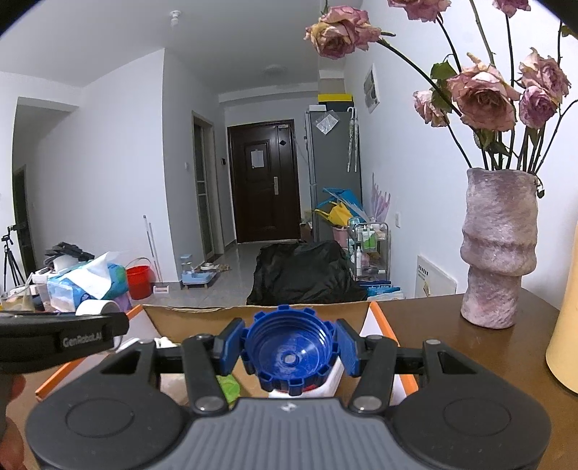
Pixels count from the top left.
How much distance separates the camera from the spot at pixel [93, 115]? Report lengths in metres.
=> 2.19
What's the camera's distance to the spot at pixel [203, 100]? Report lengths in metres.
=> 3.29
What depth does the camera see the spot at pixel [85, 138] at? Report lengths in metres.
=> 2.26
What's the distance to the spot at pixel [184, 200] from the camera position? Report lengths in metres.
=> 2.89
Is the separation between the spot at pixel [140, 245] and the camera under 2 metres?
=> Nope
